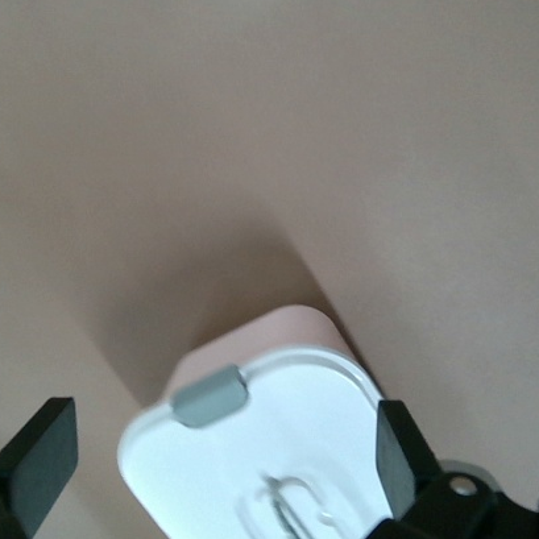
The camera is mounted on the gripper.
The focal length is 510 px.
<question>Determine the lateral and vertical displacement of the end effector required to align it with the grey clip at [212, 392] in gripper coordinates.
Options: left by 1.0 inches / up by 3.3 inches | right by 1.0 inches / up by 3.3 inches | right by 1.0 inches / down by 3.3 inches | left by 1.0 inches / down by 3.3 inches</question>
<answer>left by 1.0 inches / down by 3.3 inches</answer>
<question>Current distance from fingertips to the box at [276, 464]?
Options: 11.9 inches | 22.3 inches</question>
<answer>11.9 inches</answer>
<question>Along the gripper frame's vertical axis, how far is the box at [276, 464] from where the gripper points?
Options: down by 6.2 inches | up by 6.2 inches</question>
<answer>down by 6.2 inches</answer>
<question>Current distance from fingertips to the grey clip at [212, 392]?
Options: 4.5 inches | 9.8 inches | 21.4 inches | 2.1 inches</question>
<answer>9.8 inches</answer>
